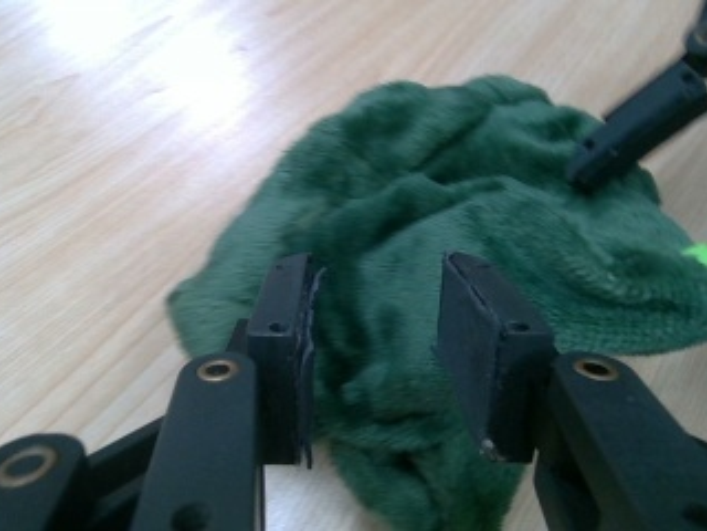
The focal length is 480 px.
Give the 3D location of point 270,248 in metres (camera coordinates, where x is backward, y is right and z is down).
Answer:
(-0.134, -0.023, -0.005)

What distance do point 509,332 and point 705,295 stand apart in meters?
0.047

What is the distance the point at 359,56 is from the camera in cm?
26.8

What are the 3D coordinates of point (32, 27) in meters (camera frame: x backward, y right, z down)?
(-0.291, -0.204, -0.151)

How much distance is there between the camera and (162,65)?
0.877 feet

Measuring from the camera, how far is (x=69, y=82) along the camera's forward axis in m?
0.261

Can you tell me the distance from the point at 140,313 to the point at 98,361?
0.076 feet

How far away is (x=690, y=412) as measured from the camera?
16.2cm

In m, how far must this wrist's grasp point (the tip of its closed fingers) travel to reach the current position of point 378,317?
0.016

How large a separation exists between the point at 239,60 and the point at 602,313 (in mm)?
239

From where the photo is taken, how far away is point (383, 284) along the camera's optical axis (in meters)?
0.133

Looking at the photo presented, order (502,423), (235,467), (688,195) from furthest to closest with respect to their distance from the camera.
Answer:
(688,195), (502,423), (235,467)

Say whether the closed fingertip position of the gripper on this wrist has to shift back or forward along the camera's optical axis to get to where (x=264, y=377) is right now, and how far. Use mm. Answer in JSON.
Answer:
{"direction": "back", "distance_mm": 38}

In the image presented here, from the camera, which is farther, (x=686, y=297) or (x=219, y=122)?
(x=219, y=122)

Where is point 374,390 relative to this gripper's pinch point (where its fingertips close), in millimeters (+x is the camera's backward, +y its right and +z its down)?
(-18, 2, 27)

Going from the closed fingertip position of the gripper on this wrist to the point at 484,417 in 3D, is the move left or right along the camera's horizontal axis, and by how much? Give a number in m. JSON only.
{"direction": "right", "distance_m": 0.018}

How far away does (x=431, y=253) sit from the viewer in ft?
0.427

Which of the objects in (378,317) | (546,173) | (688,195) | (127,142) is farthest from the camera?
(127,142)

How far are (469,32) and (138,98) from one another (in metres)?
0.190

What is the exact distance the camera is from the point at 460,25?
282 millimetres

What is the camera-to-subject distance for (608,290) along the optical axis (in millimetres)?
100

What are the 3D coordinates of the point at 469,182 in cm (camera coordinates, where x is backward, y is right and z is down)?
(-14.9, 3.5, -2.5)

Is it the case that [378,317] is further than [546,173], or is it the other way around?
[546,173]

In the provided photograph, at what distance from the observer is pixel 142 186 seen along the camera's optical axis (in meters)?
0.219

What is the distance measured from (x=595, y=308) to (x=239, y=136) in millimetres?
186

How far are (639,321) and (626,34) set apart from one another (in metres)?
0.243

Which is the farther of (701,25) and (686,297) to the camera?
(701,25)
